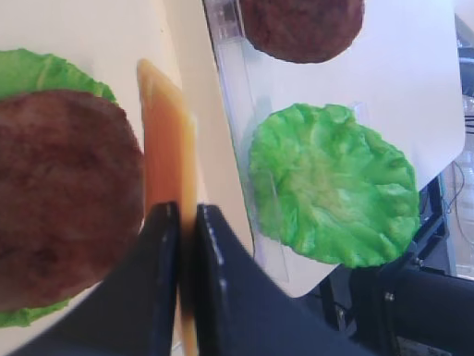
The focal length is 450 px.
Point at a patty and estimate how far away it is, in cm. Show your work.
Position in the image: (32, 199)
Edge pixels: (19, 95), (45, 305)
Apparent span = sqrt((45 - 19)^2 + (305 - 95)^2) = 212 px
Physical span ≈ 8.7 cm
Distance from the camera = focal length * physical span / apparent span = 450 * 8.7 / 212 = 18.5 cm
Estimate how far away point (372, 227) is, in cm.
29.4
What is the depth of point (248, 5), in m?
0.302
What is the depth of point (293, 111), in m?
0.307
